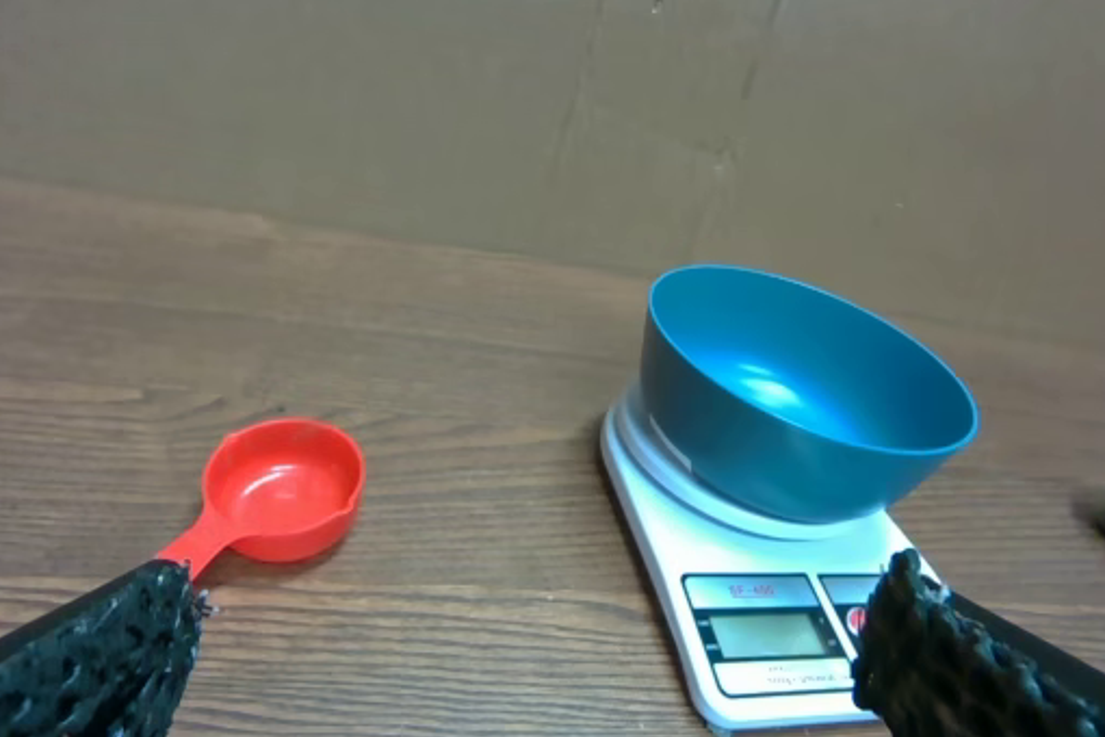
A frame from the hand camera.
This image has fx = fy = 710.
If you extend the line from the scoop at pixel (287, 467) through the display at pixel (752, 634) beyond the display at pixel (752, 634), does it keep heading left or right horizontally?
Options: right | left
right
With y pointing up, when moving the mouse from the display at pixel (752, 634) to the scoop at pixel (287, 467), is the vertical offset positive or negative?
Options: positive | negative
positive
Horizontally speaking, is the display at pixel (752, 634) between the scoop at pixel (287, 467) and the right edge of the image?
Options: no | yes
yes
